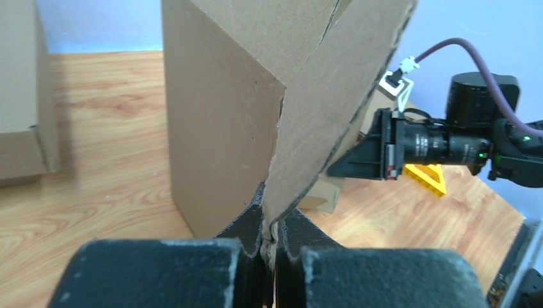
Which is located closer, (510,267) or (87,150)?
(87,150)

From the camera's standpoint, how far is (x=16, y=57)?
0.890ft

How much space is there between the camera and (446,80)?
0.73m

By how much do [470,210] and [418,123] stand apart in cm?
33.4

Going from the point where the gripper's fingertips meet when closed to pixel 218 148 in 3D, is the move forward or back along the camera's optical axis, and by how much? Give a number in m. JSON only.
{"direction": "forward", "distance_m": 0.061}

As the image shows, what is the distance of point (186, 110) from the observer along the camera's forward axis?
0.23 metres

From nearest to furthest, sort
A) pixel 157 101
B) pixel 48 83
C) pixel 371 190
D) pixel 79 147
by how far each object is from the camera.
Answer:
pixel 48 83, pixel 79 147, pixel 157 101, pixel 371 190

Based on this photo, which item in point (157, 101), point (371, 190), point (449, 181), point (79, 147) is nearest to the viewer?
point (79, 147)

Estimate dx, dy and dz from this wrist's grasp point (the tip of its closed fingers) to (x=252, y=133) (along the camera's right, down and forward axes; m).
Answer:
(-0.013, -0.031, 0.018)

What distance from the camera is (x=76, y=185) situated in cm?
33.3

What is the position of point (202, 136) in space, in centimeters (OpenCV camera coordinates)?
(-6.0, -1.6, 22.5)

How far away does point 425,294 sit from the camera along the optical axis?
3.0cm

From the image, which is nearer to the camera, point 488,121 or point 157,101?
point 488,121

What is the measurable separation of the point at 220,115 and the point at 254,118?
40 millimetres

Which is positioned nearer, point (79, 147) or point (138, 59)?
point (79, 147)

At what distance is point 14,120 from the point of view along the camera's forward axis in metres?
0.23

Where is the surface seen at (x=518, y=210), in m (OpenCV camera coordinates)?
(0.596, 0.133, 0.674)

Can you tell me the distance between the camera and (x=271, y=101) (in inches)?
5.61

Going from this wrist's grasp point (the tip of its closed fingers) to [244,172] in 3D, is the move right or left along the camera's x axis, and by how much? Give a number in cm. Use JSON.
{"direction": "left", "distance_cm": 2.0}

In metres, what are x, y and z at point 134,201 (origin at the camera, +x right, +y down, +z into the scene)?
(-0.178, 0.057, 0.345)

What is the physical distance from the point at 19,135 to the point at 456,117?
0.46 metres

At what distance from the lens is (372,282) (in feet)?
0.10

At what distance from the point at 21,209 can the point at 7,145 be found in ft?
0.36

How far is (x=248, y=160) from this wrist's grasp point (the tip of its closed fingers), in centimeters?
3.9

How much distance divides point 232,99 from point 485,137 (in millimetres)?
345

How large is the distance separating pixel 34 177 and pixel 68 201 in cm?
4.7

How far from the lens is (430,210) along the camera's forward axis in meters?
0.53
